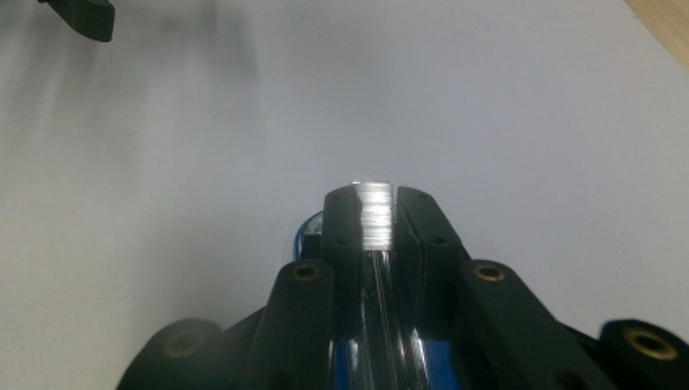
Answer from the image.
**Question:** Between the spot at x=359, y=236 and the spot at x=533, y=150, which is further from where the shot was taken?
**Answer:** The spot at x=533, y=150.

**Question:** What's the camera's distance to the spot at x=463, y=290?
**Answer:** Approx. 65 millimetres.

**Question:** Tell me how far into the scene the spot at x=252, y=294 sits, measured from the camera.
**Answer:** Approx. 142 millimetres.

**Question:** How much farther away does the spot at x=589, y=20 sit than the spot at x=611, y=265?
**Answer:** Approx. 98 millimetres.

